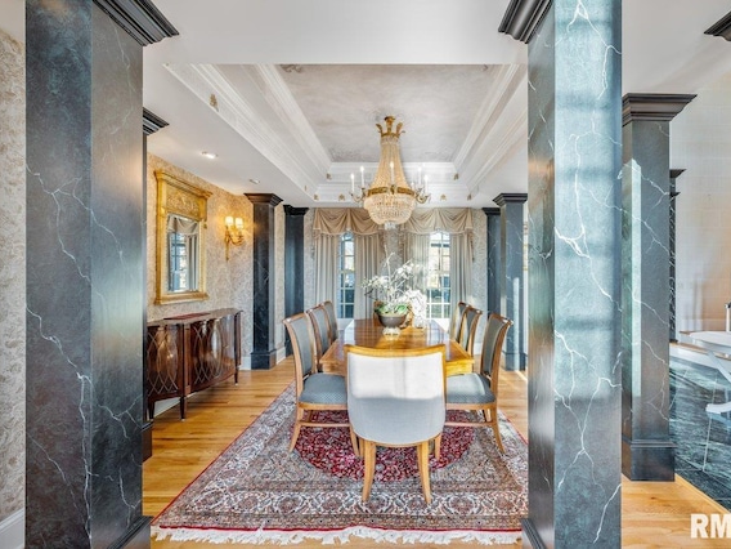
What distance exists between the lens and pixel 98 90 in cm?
146

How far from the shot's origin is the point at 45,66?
1.43 meters

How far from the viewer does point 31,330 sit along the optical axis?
1.43 meters

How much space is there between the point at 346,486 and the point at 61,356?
164cm

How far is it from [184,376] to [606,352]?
10.8 ft

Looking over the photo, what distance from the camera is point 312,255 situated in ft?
21.1

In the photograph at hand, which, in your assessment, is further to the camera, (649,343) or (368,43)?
(649,343)

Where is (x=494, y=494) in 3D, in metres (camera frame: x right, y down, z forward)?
(0.77, 1.31, 2.10)

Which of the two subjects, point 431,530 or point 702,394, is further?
point 702,394

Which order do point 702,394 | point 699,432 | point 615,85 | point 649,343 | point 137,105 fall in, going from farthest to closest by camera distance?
point 702,394 → point 699,432 → point 649,343 → point 137,105 → point 615,85

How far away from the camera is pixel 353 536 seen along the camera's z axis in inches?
71.5

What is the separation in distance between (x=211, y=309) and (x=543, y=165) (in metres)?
4.14

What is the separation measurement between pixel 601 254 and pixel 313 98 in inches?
115

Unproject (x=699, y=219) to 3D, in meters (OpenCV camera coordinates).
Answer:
(5.56, -0.91, 5.68)

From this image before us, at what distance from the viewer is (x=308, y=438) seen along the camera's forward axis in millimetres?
2893

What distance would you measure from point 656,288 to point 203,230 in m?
4.33

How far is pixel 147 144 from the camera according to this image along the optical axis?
302cm

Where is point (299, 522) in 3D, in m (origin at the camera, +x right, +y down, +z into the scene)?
(-0.35, 1.32, 1.93)

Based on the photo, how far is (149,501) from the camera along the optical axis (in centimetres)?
217

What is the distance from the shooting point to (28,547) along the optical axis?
142cm

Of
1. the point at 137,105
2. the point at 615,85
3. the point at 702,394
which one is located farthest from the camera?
the point at 702,394

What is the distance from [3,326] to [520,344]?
5.17 m

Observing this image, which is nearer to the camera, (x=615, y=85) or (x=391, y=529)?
(x=615, y=85)
